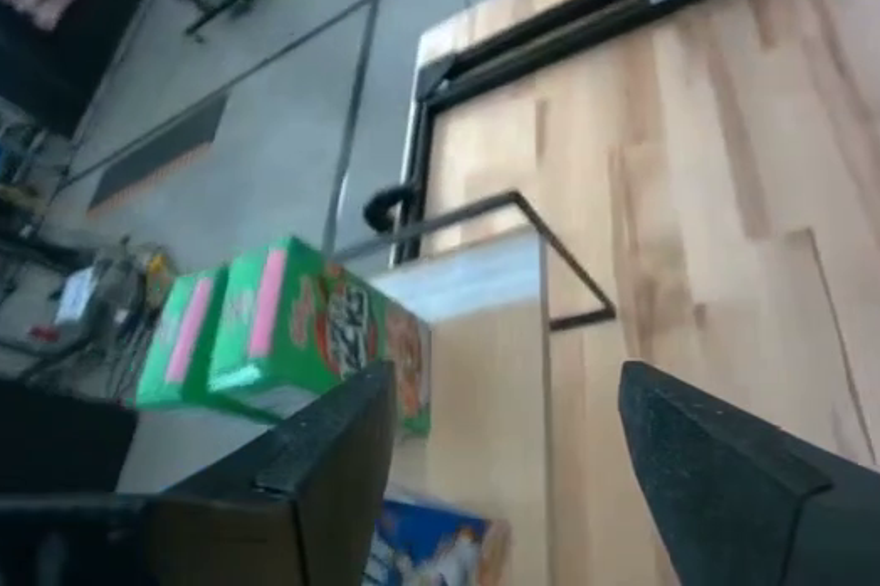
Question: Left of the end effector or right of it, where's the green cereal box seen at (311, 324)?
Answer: left

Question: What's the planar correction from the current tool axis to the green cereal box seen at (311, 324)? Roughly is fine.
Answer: The gripper should go 3in to the left and 2in down.

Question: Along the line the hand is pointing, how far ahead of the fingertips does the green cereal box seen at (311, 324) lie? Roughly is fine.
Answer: Still 6in.

